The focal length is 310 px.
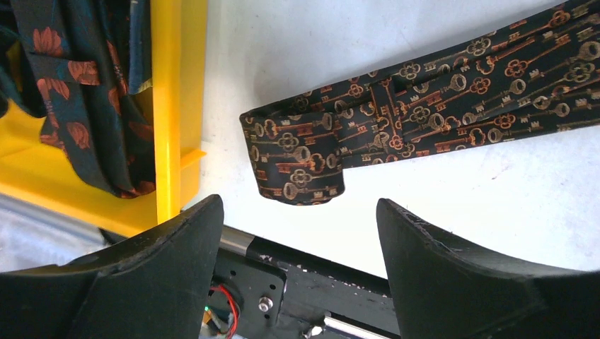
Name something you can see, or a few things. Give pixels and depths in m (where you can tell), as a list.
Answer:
- tie (397, 113)
- yellow plastic bin (169, 105): 0.180 m

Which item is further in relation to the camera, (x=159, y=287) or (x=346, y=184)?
(x=346, y=184)

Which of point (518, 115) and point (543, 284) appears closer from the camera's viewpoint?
point (543, 284)

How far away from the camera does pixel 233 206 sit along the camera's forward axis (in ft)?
0.891

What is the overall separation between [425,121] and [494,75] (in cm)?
4.5

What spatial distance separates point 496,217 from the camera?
0.217m

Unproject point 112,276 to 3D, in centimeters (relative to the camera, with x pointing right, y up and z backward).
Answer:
(-4.1, -2.3, -6.5)

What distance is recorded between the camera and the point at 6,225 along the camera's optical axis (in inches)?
14.39

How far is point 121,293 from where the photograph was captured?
0.068 metres

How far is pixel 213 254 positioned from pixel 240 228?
5.63 inches

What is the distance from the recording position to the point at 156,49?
0.166 meters

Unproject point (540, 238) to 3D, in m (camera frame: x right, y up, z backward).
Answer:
(0.170, -0.049, -0.214)

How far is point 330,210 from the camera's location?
249mm

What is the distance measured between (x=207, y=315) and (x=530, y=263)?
0.308 meters

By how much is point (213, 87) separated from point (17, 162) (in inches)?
7.79

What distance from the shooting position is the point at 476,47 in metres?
0.175

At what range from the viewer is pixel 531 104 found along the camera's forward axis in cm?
18.1

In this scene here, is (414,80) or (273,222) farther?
(273,222)
